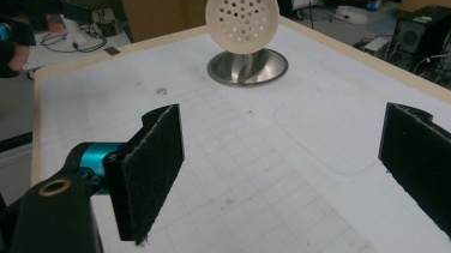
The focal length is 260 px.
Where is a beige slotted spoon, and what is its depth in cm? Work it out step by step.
Pixel: (242, 7)
Edges: (208, 27), (278, 24)
Size in the image = √((278 − 208)² + (27 − 24)²) = 70 px
Real size ≈ 11.1 cm
Distance from the camera = focal length × real size / size in the image = 260 × 11.1 / 70 = 41.2 cm
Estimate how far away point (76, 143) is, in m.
0.334
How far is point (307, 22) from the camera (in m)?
2.461
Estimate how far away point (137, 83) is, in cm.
44.5
